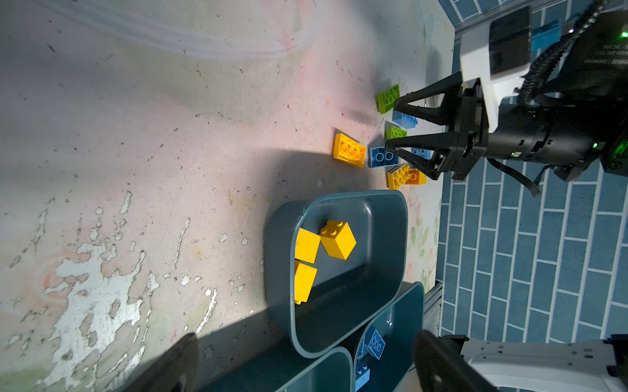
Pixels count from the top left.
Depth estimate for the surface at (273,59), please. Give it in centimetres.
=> 23.8 cm
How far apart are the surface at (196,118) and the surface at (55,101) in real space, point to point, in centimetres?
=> 8.3 cm
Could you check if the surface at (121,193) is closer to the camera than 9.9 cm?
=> no
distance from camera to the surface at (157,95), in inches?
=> 6.8 in
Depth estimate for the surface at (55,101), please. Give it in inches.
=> 5.5 in
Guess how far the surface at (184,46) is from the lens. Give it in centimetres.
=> 18.1 cm
